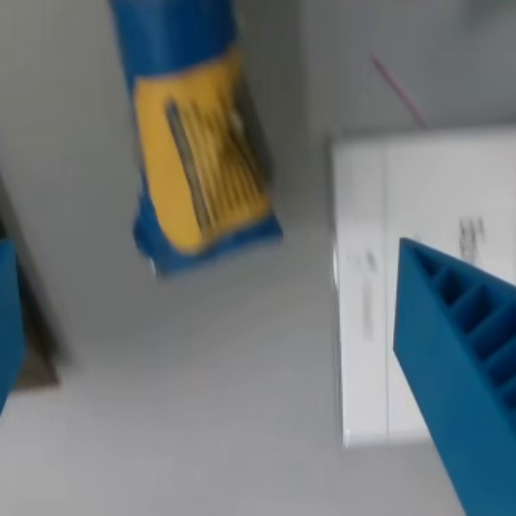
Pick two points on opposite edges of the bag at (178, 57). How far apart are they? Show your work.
Real span ≈ 2.9 cm
Edges: (123, 68), (236, 47)
Span in pixels = √((236 − 123)² + (68 − 47)²) = 115 px
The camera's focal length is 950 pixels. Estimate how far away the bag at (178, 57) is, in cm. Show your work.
Depth = focal length × real span ÷ span in pixels = 950 × 2.9 ÷ 115 = 24.0 cm
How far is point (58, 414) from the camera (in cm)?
32.0
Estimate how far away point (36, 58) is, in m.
0.270
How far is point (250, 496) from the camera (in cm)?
33.1
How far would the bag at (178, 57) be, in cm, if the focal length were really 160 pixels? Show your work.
Depth = focal length × real span ÷ span in pixels = 160 × 2.9 ÷ 115 = 4.0 cm
